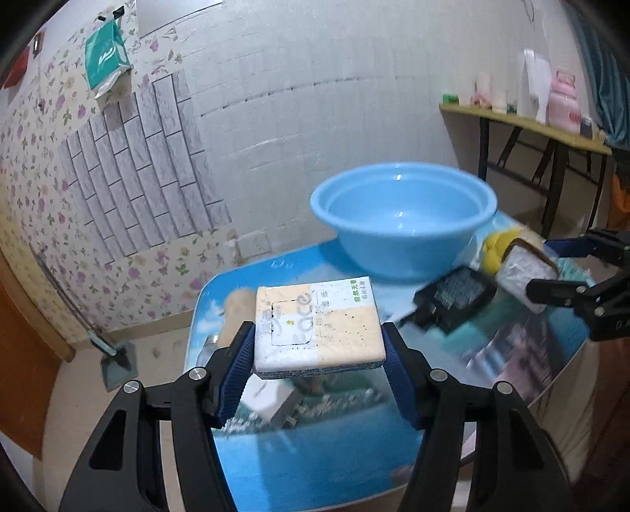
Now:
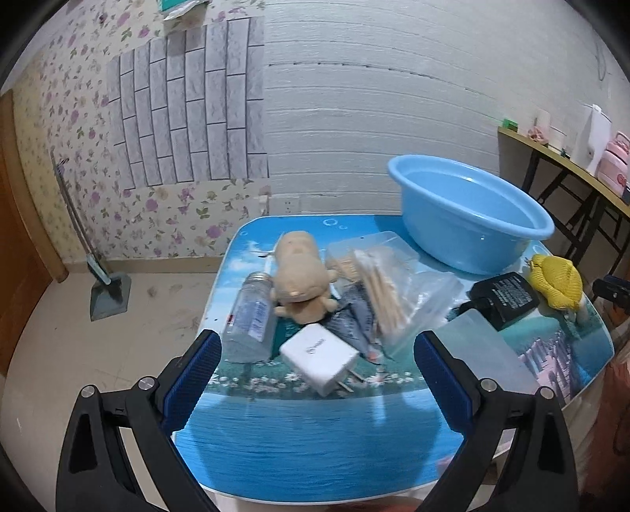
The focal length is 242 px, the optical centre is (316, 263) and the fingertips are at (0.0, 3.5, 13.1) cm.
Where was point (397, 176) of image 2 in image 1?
[316, 212]
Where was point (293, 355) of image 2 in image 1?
[247, 400]
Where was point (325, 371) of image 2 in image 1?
[270, 409]
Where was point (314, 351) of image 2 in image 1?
[259, 395]
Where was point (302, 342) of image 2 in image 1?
[251, 389]
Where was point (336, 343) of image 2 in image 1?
[275, 386]
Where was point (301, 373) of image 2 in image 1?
[257, 413]
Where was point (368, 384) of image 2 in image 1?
[315, 413]
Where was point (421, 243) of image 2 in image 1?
[359, 266]
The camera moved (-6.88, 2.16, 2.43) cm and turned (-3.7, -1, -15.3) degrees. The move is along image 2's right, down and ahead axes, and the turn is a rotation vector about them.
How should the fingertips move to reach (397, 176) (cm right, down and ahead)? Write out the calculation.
In image 1: (316, 212)
Lens distortion: too large to triangulate
Depth ≈ 25.1 cm
Right of the camera ≈ 9.2 cm
Down from the camera ≈ -9.9 cm
From the fingertips = (right, down, depth) − fingertips = (9.2, -9.9, 25.1) − (0.0, 3.5, 13.1) = (9.2, -13.4, 12.0) cm
Is that point where the fingertips would close? no
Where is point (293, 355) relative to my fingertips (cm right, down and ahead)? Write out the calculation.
In image 1: (247, 400)
Lens distortion: too large to triangulate
Depth ≈ 16.1 cm
Right of the camera ≈ -1.6 cm
Down from the camera ≈ 6.4 cm
From the fingertips = (right, down, depth) − fingertips = (-1.6, 6.4, 16.1) − (0.0, 3.5, 13.1) = (-1.6, 2.9, 3.0) cm
Is that point where the fingertips would close? no
